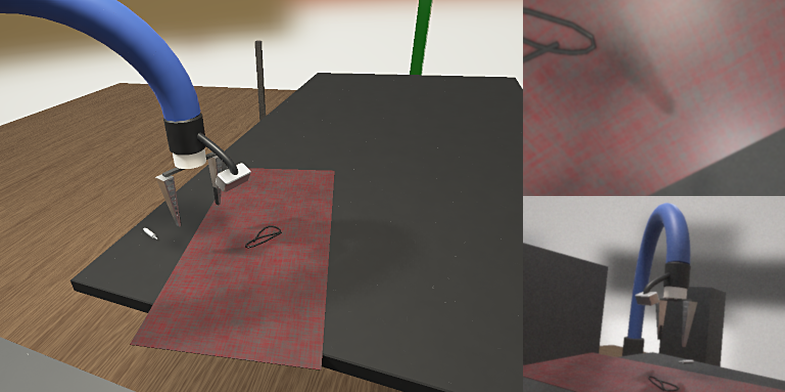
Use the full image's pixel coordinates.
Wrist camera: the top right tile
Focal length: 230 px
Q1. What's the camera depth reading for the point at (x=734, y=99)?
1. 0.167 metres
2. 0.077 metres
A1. 1. 0.167 metres

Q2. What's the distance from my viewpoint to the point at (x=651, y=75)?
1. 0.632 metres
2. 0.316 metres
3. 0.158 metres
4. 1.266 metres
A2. 3. 0.158 metres

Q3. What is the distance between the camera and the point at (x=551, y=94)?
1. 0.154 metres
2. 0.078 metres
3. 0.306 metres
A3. 1. 0.154 metres

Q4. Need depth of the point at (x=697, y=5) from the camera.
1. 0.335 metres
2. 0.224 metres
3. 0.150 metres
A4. 3. 0.150 metres

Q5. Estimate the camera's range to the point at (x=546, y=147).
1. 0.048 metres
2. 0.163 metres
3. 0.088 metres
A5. 2. 0.163 metres

